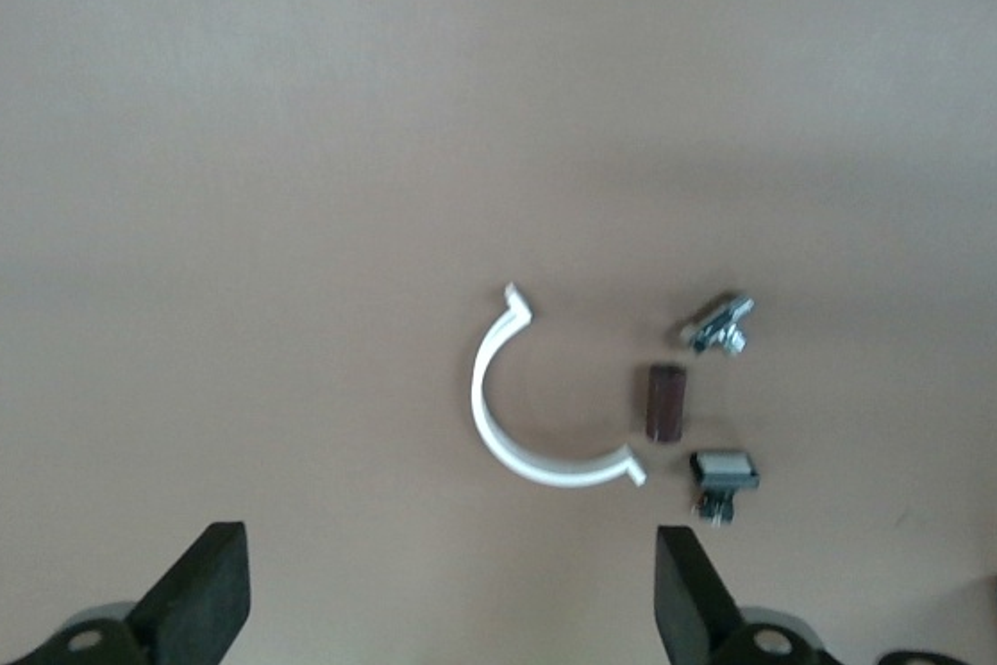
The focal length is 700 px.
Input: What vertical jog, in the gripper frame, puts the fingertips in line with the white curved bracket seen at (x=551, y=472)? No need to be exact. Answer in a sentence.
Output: Shift 5 inches down.
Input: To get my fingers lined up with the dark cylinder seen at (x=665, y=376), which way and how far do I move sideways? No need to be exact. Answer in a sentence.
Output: My estimate is 6 inches right.
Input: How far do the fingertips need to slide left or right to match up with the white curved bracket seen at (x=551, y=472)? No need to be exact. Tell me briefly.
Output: Around 2 inches right.
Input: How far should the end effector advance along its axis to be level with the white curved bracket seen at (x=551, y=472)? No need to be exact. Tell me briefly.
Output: About 16 inches.
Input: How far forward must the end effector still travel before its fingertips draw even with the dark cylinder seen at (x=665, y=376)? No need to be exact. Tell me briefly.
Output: About 15 inches along the axis.
